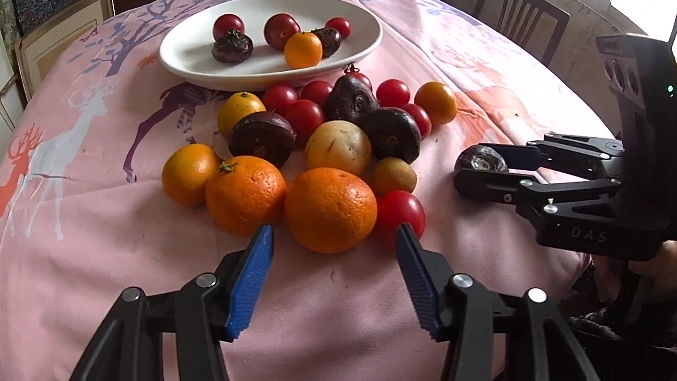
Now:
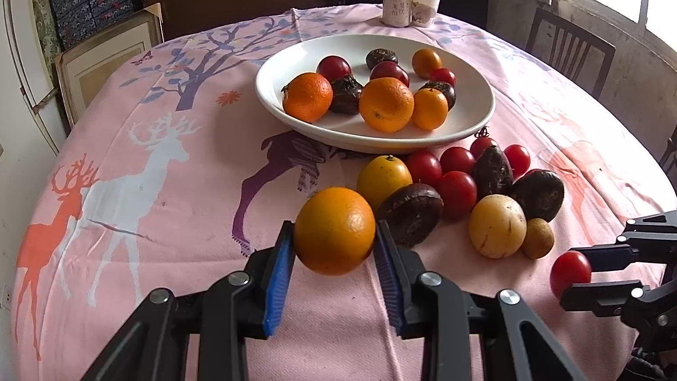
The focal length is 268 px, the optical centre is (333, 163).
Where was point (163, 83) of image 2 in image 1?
[102, 55]
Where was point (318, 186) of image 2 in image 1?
[192, 123]
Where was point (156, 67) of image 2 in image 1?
[99, 41]
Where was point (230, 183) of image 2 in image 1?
[131, 128]
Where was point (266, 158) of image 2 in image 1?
[161, 105]
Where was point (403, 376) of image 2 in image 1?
hidden
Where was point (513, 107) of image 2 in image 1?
[417, 52]
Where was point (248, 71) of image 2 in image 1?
hidden
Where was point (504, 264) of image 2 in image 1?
hidden
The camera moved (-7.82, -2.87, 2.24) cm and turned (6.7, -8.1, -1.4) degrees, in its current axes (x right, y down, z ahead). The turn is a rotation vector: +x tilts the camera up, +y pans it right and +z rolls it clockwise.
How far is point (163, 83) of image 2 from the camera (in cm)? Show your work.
Same point in image 1: (102, 55)
Lens distortion: too large to triangulate
Estimated depth ≈ 35.8 cm
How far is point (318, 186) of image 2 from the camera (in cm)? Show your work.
Same point in image 1: (192, 123)
Lens distortion: too large to triangulate
Estimated depth ≈ 19.9 cm
